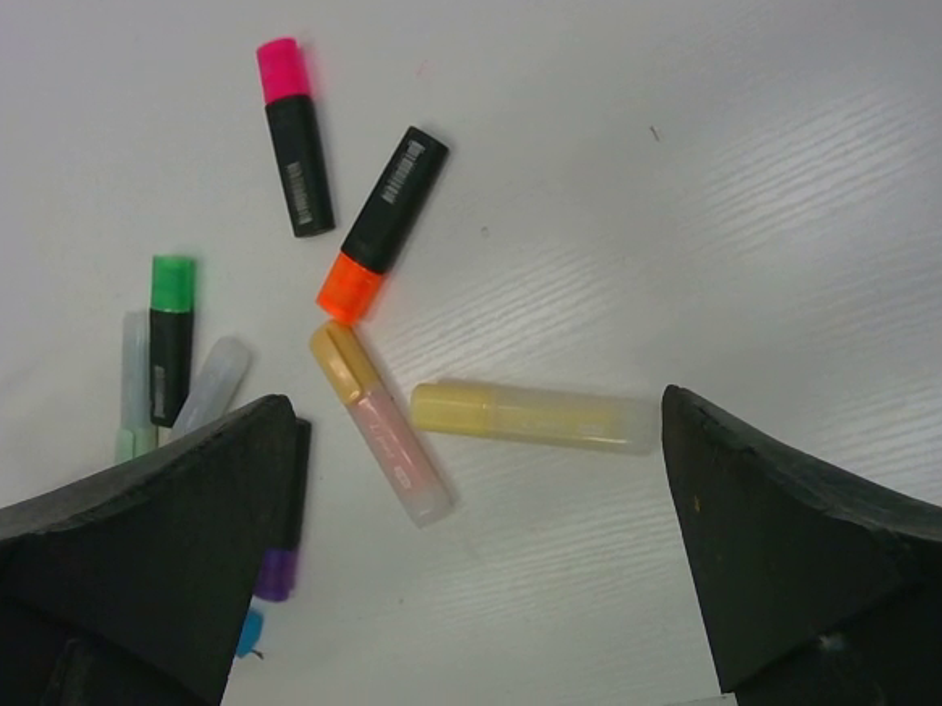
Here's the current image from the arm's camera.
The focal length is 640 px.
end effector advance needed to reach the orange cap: 0.14 m
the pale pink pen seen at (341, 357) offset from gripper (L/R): Left by 0.08 m
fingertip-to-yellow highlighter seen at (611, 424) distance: 0.15 m
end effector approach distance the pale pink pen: 0.12 m
